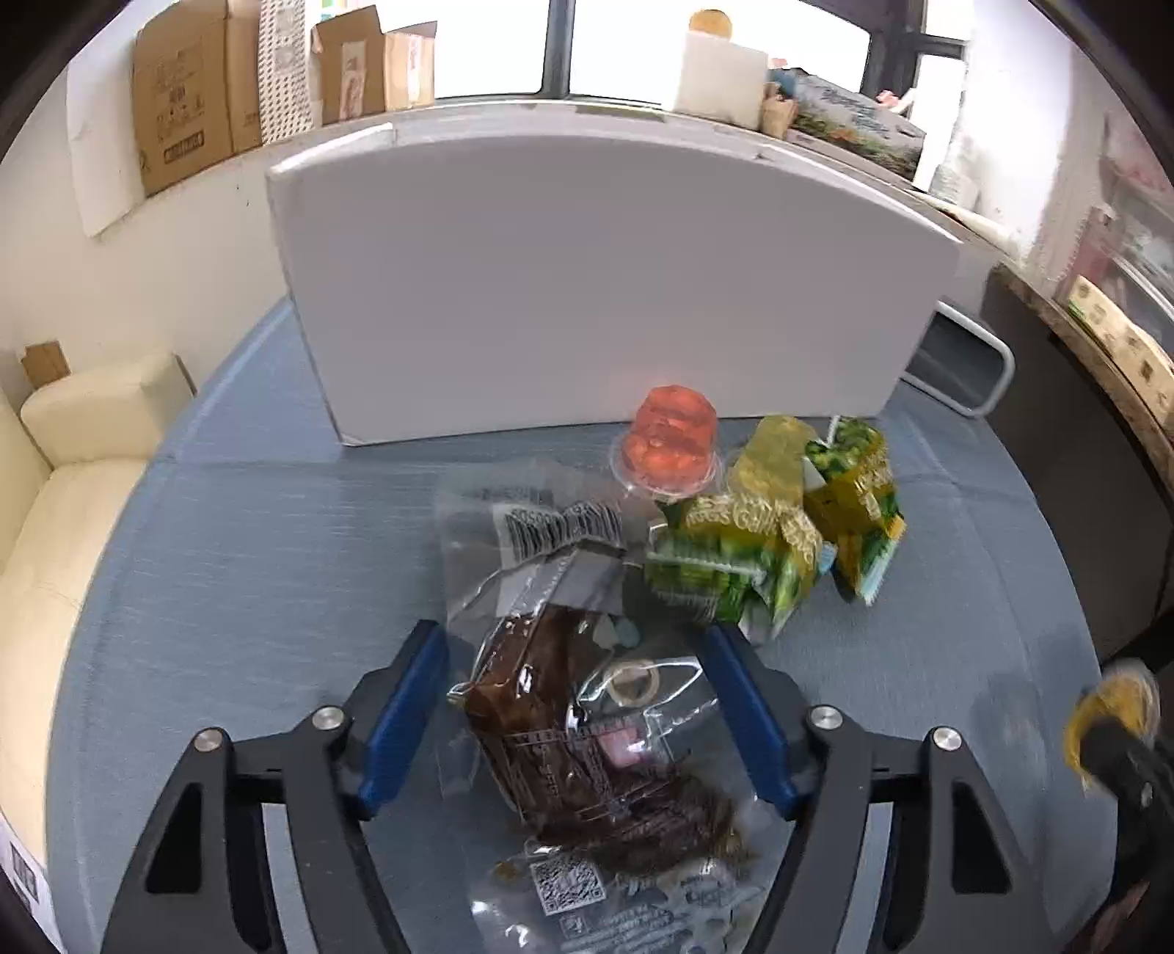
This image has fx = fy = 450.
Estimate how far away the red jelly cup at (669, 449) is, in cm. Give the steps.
Physical size ≈ 4.4 cm
Endpoints: (654, 498), (689, 388)
Apparent size = √((689 − 654)² + (498 − 388)²) = 115 px
Depth = focal length × physical size ÷ apparent size = 450 × 4.4 ÷ 115 = 17.2 cm
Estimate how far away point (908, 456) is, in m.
0.202
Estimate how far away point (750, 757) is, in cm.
7.9
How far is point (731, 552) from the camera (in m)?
0.118
